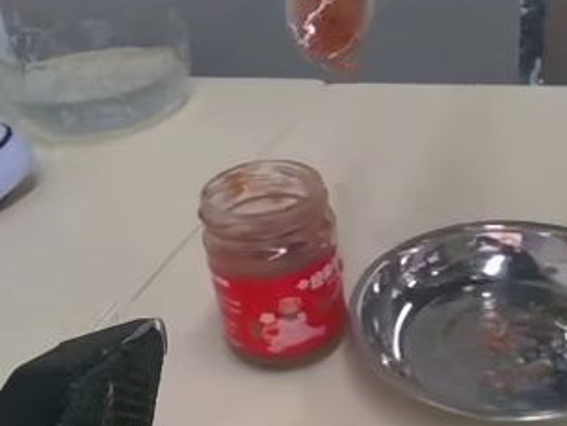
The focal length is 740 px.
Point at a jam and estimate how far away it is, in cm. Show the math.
Pixel: (268, 216)
Edge pixels: (255, 163), (295, 364)
Size in pixels = sqrt((295 - 255)**2 + (364 - 163)**2) = 205 px
Physical size ~ 9.0 cm
Distance from the camera = focal length * physical size / size in pixels = 740 * 9.0 / 205 = 32.5 cm
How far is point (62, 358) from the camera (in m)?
0.081
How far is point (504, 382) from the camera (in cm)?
30.5
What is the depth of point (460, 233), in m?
0.365
